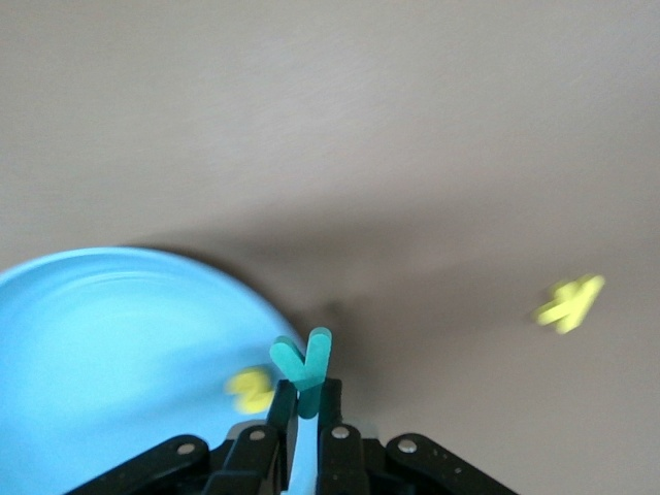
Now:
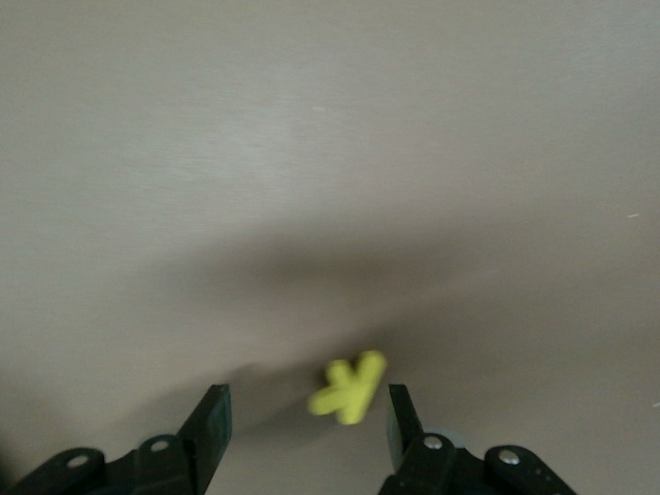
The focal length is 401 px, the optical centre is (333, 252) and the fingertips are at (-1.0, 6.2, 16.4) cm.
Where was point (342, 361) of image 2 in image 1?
[570, 281]
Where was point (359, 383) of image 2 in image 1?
[580, 296]
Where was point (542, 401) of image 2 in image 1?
out of view
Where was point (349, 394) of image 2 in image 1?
[571, 305]
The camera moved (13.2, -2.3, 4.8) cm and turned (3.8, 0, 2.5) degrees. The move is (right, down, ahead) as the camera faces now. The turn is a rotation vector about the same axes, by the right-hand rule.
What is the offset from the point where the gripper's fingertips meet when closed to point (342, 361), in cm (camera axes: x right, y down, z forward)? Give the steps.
In image 1: (570, 281)
Lens distortion: small
With the camera's turn undone = (570, 281) rotated by (-3.8, 0, -2.5) degrees = (573, 297)
Parallax in x = 573 - 342 = 231 px
Pixels from centre = 573 - 333 = 240 px
Depth = (focal length * move right - pixels from centre * move ahead) / parallax = (401 * 13.2 - 240 * 4.8) / 231 = (5293.2 - 1152) / 231 = 4141.2 / 231 = 17.9 cm
Right of the camera = (x - centre x) * depth / focal length = (342 - 333) * 17.9 / 401 = 0.4 cm
Down from the camera = (y - centre y) * depth / focal length = (361 - 252) * 17.9 / 401 = 4.9 cm
From the fingertips = (right, down, depth) - fingertips = (0.4, 4.9, 17.9) - (-1.0, 6.2, 16.4) = (1.4, -1.3, 1.5) cm
Between the fingers? no
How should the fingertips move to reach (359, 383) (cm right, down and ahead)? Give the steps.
In image 1: (580, 296)
Lens distortion: small
With the camera's turn undone = (580, 296) rotated by (-3.8, 0, -2.5) degrees = (584, 312)
Parallax in x = 584 - 359 = 225 px
Pixels from centre = 584 - 333 = 251 px
Depth = (focal length * move right - pixels from centre * move ahead) / parallax = (401 * 13.2 - 251 * 4.8) / 225 = (5293.2 - 1204.8) / 225 = 4088.4 / 225 = 18.2 cm
Right of the camera = (x - centre x) * depth / focal length = (359 - 333) * 18.2 / 401 = 1.2 cm
Down from the camera = (y - centre y) * depth / focal length = (383 - 252) * 18.2 / 401 = 5.9 cm
From the fingertips = (right, down, depth) - fingertips = (1.2, 5.9, 18.2) - (-1.0, 6.2, 16.4) = (2.2, -0.3, 1.8) cm
Between the fingers? no
